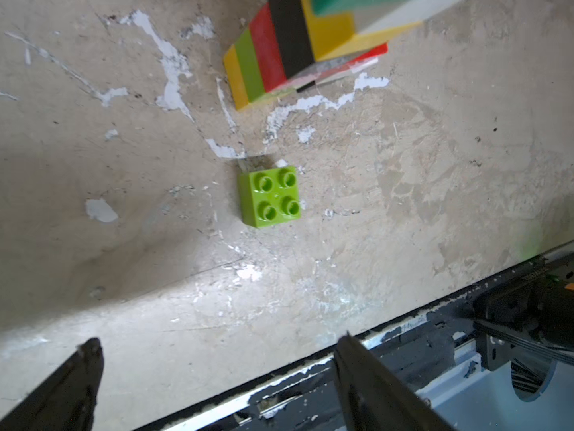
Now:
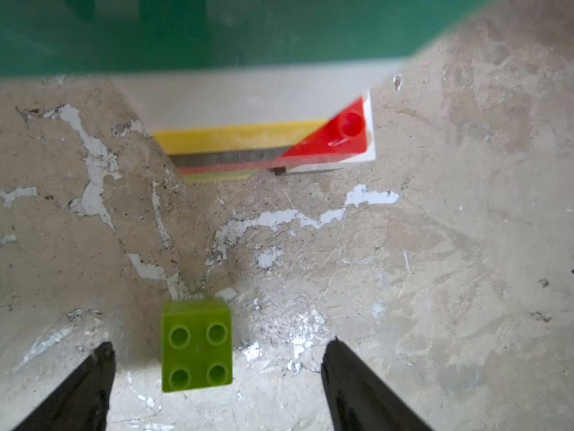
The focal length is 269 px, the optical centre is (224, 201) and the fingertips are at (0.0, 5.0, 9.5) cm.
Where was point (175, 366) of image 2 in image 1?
[266, 205]
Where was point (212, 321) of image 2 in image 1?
[286, 172]
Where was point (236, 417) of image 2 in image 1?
[295, 253]
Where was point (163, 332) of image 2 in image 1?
[253, 186]
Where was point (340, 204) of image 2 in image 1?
[351, 89]
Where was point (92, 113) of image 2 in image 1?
[160, 18]
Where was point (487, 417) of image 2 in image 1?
[446, 233]
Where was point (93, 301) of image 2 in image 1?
[186, 179]
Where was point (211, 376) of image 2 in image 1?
[290, 210]
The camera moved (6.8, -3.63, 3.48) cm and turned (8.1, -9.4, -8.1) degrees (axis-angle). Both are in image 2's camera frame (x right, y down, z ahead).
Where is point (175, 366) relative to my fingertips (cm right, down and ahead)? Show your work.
In image 1: (266, 205)
Lens distortion: small
With the camera's turn undone = (266, 205) rotated by (-8.1, 9.4, 8.1) degrees = (310, 254)
Parallax in x = 310 - 175 = 135 px
Pixels from centre = 310 - 224 = 86 px
Depth = (focal length × move right - pixels from centre × move ahead) / parallax = (269 × 6.8 - 86 × 3.48) / 135 = (1829.2 - 299.28) / 135 = 1529.92 / 135 = 11.3 cm
Right of the camera ≈ -2.0 cm
Down from the camera ≈ 6.5 cm
Offset = (right, down, depth) - fingertips = (-2.0, 6.5, 11.3) - (0.0, 5.0, 9.5) = (-2.0, 1.5, 1.8) cm
Would the fingertips close on that exact spot? no
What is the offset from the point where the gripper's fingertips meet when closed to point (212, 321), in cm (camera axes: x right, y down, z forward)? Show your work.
In image 1: (286, 172)
Lens distortion: small
With the camera's turn undone = (286, 172) rotated by (-8.1, 9.4, 8.1) degrees = (335, 222)
Parallax in x = 335 - 212 = 123 px
Pixels from centre = 335 - 224 = 111 px
Depth = (focal length × move right - pixels from centre × move ahead) / parallax = (269 × 6.8 - 111 × 3.48) / 123 = (1829.2 - 386.28) / 123 = 1442.92 / 123 = 11.7 cm
Right of the camera ≈ -0.5 cm
Down from the camera ≈ 4.9 cm
Offset = (right, down, depth) - fingertips = (-0.5, 4.9, 11.7) - (0.0, 5.0, 9.5) = (-0.5, -0.1, 2.2) cm
Would the fingertips close on that exact spot? no
